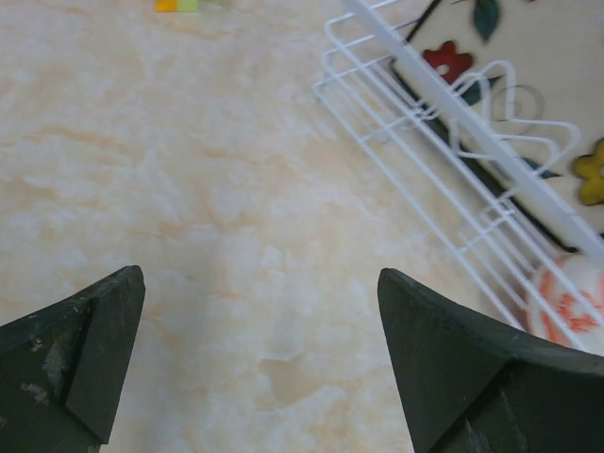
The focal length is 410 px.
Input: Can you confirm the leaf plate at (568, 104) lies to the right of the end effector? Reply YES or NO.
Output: YES
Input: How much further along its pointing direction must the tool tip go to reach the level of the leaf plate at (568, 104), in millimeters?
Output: 165 mm ahead.
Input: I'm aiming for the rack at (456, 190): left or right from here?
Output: Right, as far as I can tell.
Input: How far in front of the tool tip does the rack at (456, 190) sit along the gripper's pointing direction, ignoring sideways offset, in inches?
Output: 6.6 in in the pointing direction.
